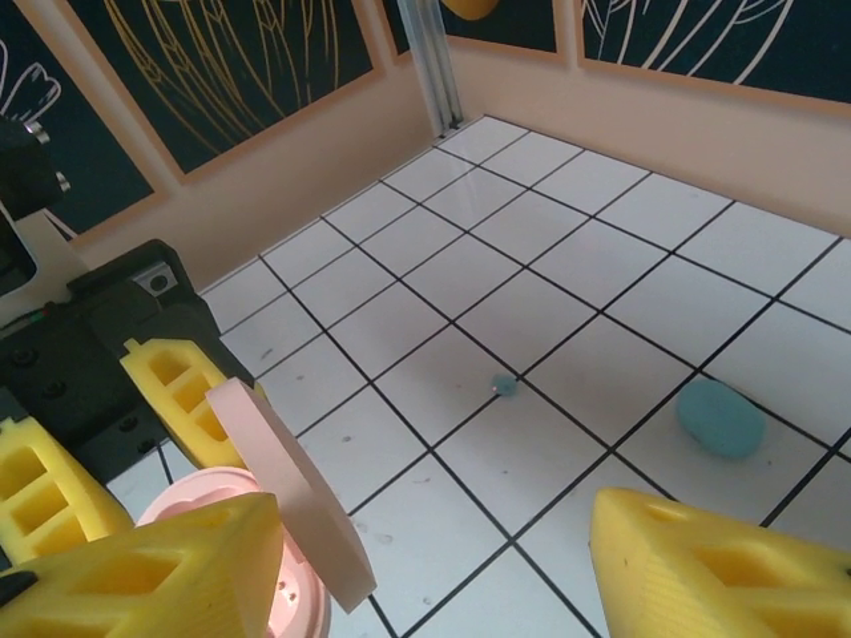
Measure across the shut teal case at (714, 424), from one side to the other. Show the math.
Physical span ≈ 4.6 cm
Opposite edges: (699, 443), (741, 393)
Span in pixels = √((741 - 699)² + (443 - 393)²) = 65 px
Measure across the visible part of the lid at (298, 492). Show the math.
Physical span ≈ 5.4 cm
Opposite edges: (227, 382), (366, 597)
Span in pixels = √((366 - 227)² + (597 - 382)²) = 256 px
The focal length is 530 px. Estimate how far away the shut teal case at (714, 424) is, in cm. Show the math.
Depth = focal length × physical span / span in pixels = 530 × 4.6 / 65 = 37.5 cm
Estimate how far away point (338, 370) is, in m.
0.523
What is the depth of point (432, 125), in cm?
86.1
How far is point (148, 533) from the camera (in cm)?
7.4
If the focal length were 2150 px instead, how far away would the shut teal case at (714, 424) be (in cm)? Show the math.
Depth = focal length × physical span / span in pixels = 2150 × 4.6 / 65 = 152.2 cm
